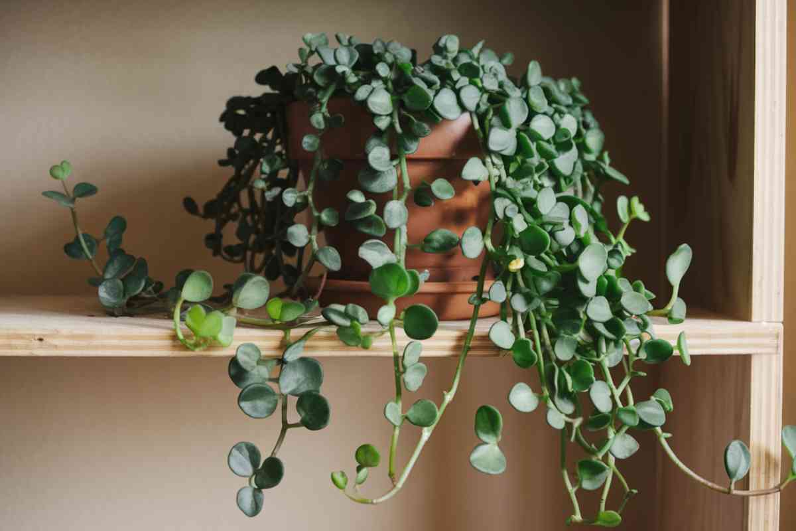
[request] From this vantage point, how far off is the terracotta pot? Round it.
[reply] ~64 centimeters
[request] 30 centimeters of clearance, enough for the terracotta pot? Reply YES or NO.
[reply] YES
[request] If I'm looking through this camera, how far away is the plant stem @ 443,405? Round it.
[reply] ~59 centimeters
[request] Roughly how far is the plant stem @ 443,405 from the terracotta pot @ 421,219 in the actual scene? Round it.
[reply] ~12 centimeters
